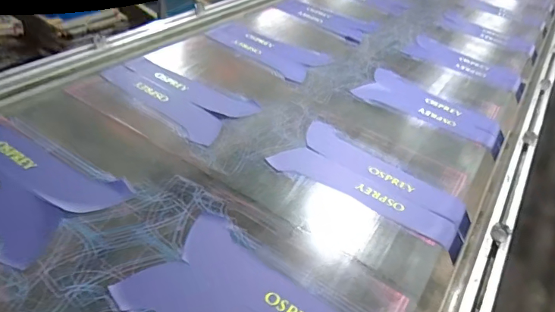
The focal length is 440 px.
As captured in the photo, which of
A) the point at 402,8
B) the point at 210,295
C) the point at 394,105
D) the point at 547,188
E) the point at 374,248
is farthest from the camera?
the point at 547,188

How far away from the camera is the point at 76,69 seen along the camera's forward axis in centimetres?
129.4

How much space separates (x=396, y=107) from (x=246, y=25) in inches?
26.06

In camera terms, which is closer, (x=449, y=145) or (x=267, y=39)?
(x=449, y=145)

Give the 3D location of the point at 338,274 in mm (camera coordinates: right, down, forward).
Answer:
(124, 241, 888)

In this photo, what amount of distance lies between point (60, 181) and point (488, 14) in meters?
2.256

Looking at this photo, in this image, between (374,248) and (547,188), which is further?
(547,188)

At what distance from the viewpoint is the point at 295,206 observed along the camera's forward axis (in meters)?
1.012

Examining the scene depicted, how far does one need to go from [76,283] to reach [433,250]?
28.81 inches

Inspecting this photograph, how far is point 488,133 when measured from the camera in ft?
4.542

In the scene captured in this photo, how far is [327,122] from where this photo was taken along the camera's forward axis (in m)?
1.282

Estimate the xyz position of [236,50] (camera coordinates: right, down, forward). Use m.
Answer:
(-0.144, -0.374, 1.549)

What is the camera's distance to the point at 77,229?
0.860 meters

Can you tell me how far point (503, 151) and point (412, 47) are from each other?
0.633 meters

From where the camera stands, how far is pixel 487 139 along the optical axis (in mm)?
1361

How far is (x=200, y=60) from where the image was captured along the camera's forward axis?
1503 mm

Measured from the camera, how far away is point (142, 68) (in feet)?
4.491

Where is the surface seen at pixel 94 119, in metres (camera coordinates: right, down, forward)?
(-0.478, -0.096, 1.143)

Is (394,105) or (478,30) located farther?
(478,30)

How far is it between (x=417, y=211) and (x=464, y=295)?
243 mm

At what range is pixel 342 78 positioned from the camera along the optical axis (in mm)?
1489

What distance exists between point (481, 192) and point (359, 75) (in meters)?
0.586

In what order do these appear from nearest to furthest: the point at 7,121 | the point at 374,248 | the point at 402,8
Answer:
the point at 374,248
the point at 7,121
the point at 402,8
